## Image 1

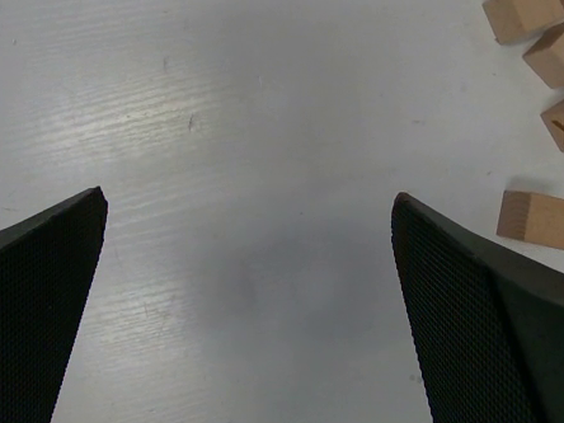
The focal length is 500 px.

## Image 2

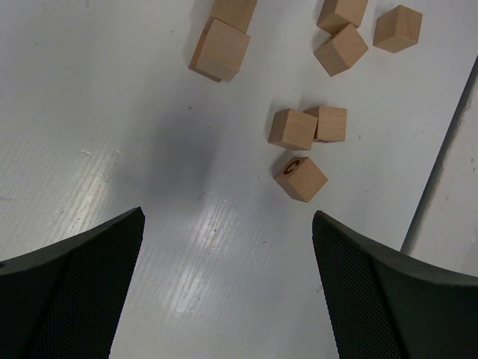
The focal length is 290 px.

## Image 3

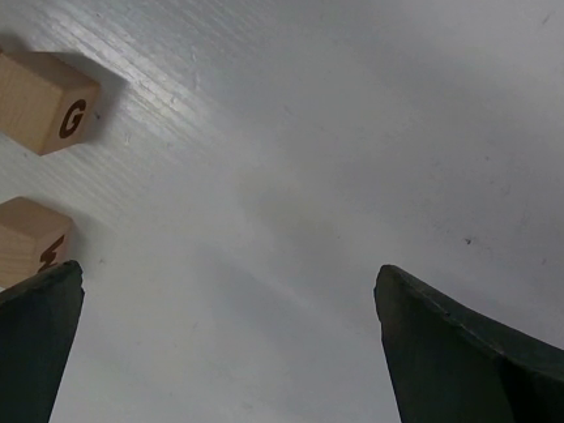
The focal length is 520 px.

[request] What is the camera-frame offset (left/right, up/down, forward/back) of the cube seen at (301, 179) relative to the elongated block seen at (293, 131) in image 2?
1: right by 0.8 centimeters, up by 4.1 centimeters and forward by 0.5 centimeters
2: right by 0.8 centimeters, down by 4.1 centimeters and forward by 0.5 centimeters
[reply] 2
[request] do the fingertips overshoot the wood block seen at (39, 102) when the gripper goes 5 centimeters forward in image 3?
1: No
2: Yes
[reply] 1
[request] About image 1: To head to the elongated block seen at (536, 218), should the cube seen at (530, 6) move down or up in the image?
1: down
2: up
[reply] 1
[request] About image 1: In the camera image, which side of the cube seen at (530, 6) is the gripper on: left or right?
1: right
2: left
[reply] 2
